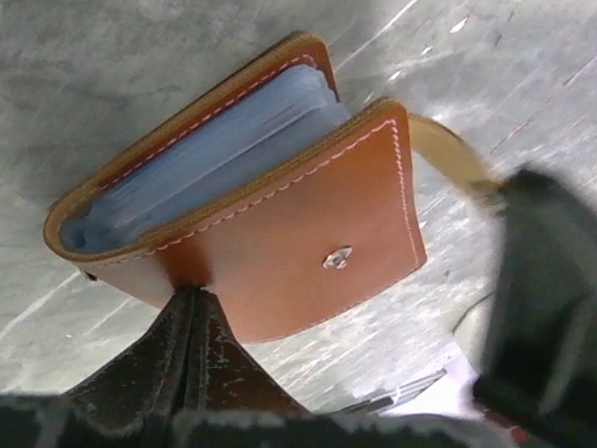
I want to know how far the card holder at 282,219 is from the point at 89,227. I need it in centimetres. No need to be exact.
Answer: 4 centimetres
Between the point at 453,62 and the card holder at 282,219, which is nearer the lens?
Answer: the card holder at 282,219
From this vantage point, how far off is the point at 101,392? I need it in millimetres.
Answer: 77 millimetres
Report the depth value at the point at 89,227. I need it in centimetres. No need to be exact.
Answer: 12 centimetres
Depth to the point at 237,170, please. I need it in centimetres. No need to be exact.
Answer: 12 centimetres
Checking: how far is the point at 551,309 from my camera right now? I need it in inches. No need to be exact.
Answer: 7 inches
